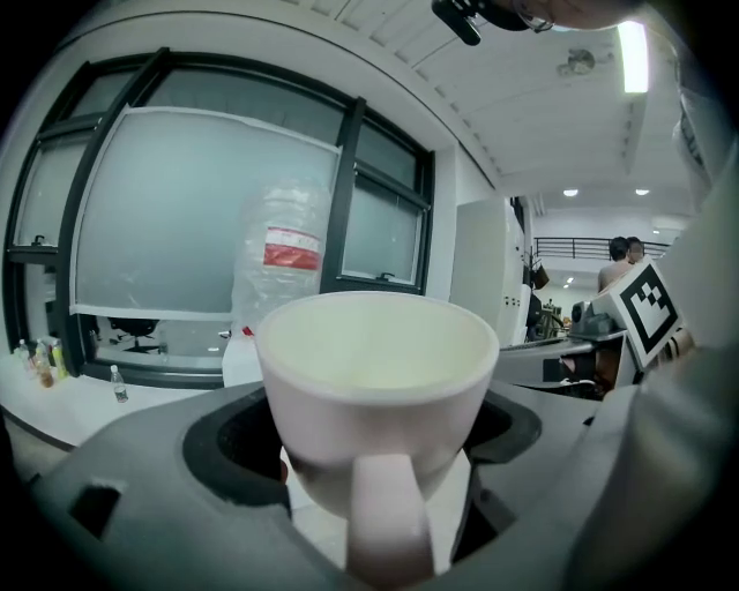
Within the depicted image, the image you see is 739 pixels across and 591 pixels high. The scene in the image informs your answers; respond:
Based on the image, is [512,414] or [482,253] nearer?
[512,414]

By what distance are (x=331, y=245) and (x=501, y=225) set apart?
118.8cm

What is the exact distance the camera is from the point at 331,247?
3.322 ft

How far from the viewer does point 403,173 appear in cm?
147.3

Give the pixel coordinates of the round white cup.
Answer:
[375,371]

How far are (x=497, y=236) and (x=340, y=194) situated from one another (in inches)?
44.23

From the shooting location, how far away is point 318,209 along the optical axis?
452 millimetres

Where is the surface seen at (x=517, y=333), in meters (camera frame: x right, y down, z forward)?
(1.592, 0.405, 1.538)

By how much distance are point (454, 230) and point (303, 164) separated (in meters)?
1.245

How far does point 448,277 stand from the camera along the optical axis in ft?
4.535

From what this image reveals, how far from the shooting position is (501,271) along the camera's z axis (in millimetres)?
1041

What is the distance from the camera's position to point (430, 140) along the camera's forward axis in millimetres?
1323

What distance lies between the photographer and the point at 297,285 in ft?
1.441

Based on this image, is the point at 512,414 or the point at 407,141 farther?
the point at 407,141

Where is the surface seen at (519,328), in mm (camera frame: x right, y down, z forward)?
(1623, 359, 1555)

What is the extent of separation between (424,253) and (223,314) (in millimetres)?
1565

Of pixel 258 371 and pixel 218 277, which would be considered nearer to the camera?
pixel 258 371

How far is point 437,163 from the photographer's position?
4.820ft
